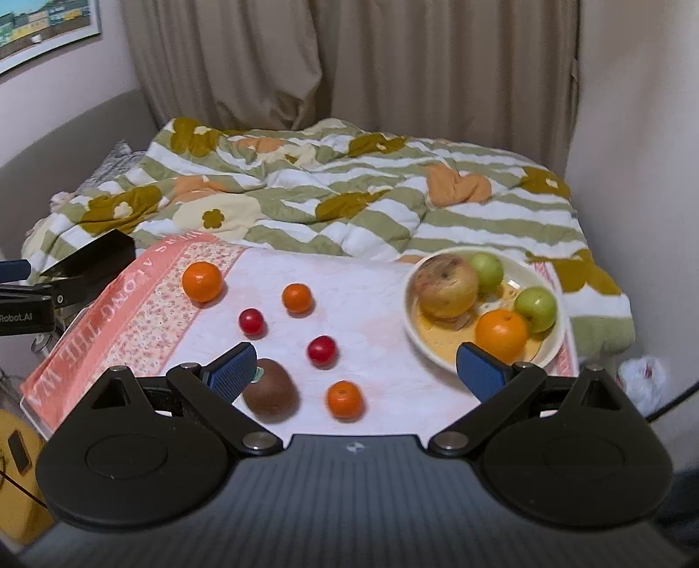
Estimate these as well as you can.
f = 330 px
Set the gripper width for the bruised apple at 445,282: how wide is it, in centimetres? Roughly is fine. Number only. 7
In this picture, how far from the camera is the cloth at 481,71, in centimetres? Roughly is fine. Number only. 112
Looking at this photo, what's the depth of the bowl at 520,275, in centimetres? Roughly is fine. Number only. 40
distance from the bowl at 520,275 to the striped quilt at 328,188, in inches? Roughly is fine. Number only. 27
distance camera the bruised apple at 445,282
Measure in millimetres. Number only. 338
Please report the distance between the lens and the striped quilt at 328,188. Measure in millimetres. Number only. 967
